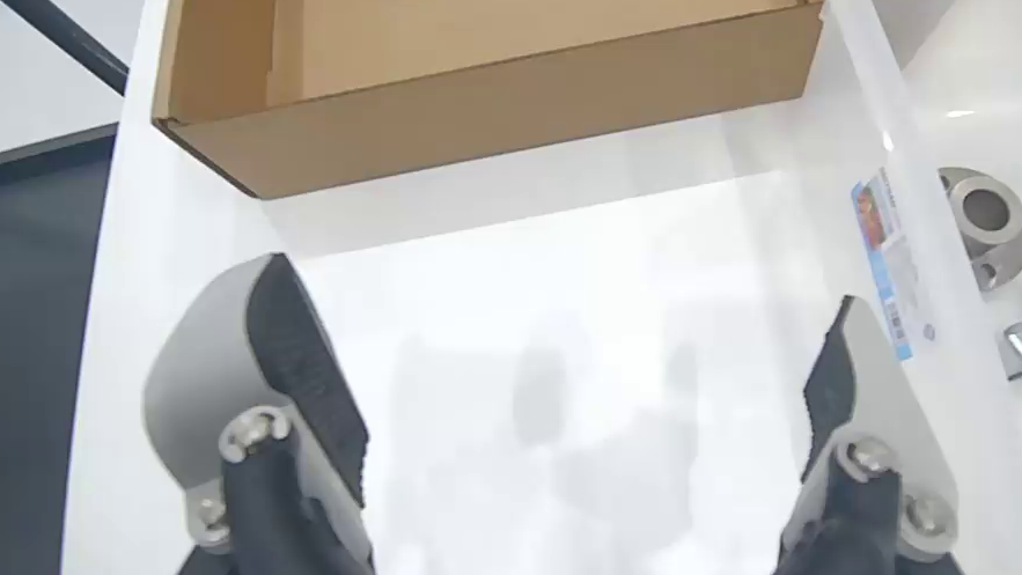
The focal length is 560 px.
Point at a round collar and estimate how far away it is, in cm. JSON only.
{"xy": [986, 222], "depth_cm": 22.0}
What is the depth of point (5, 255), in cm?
42.7
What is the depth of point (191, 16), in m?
0.232
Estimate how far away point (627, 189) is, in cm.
25.2
